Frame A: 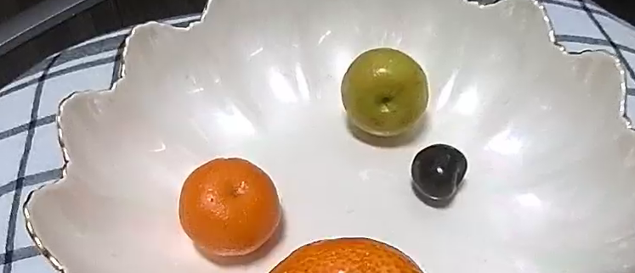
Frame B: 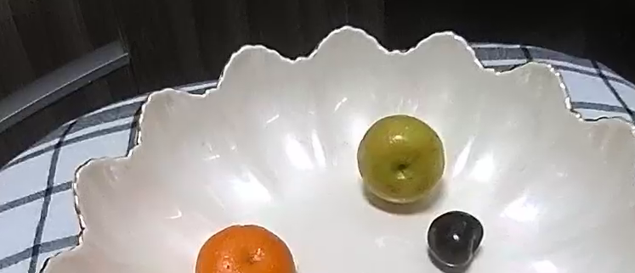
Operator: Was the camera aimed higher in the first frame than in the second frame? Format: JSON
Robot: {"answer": "no"}
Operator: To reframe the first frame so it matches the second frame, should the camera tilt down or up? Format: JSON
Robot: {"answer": "up"}
